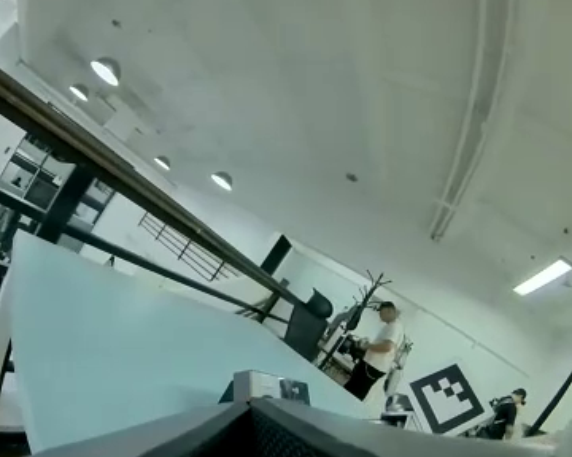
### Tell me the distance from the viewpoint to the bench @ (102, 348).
I'd say 0.251m.

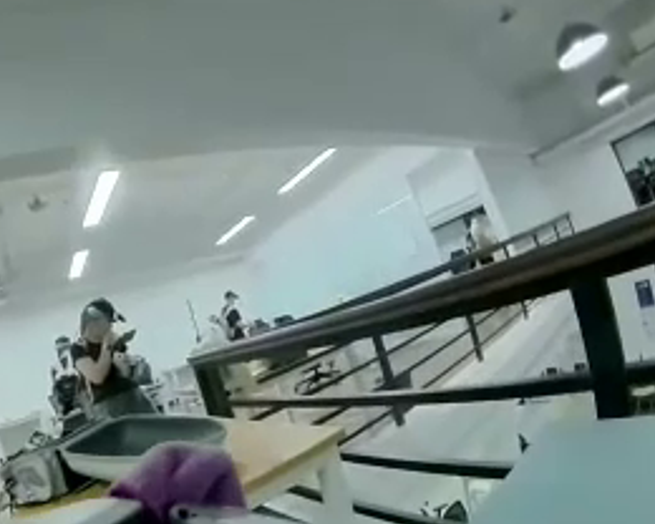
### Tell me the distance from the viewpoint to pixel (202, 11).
I'd say 2.370m.

